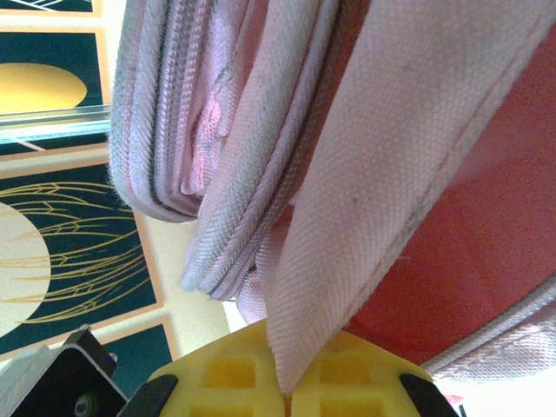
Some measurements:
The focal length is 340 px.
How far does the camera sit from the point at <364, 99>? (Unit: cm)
Somewhere near 4.7 cm.

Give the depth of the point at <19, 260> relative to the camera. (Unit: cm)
It's 62.0 cm away.

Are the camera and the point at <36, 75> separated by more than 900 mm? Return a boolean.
false

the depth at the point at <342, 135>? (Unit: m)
The camera is 0.050 m from the point at <342, 135>.

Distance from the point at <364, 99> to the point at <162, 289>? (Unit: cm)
Around 72.0 cm.

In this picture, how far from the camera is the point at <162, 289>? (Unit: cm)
The point at <162, 289> sits about 70.1 cm away.

